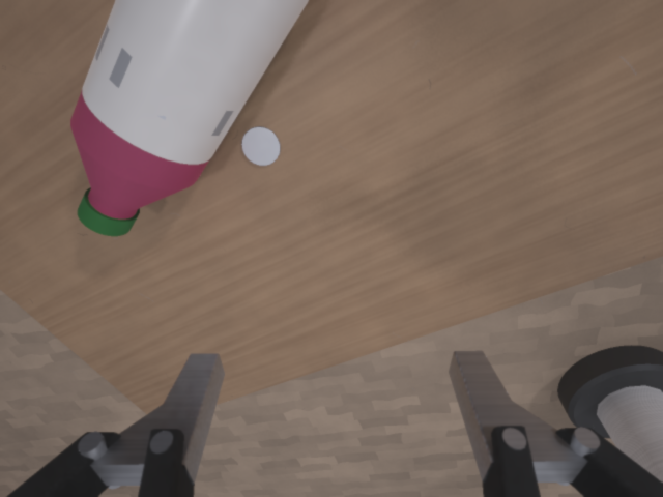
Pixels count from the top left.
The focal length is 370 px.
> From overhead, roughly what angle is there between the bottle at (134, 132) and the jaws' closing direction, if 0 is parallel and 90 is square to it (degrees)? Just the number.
51
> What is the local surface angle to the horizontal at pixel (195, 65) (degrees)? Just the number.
24
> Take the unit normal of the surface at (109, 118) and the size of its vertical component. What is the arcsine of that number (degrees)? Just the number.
77
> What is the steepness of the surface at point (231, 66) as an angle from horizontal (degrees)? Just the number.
47
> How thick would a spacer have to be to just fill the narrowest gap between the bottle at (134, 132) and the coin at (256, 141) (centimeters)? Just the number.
1.6
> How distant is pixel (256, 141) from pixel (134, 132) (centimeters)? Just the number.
7.6
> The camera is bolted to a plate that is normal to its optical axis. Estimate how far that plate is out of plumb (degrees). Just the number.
59
